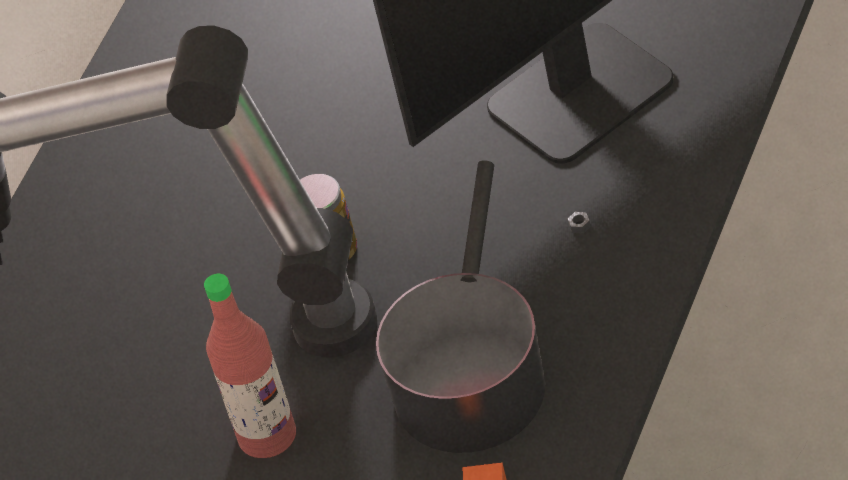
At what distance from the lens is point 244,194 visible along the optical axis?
434.1 cm

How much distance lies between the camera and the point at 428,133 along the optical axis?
4178 mm

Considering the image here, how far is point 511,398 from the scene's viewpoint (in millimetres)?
3940

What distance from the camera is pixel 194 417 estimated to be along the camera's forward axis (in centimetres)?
410.0

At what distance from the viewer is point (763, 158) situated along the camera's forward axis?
5486mm

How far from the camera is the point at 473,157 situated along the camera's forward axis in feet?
14.16

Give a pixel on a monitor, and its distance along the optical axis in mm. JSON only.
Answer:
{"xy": [499, 43], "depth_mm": 4175}

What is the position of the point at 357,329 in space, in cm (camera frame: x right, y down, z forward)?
(-8.5, 11.5, 410.6)

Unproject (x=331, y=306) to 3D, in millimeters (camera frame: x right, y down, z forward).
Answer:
(-118, 85, 4084)

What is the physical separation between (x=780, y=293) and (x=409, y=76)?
4.511ft

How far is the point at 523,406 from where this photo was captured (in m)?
3.97

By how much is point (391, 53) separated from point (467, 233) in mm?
248

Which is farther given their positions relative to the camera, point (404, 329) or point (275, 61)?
point (275, 61)

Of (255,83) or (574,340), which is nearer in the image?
(574,340)

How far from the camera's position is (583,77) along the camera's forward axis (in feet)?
14.28

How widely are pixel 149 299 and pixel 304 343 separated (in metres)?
0.25

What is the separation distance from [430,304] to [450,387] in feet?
0.36

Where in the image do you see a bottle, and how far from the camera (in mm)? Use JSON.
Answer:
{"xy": [247, 376], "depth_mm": 3915}
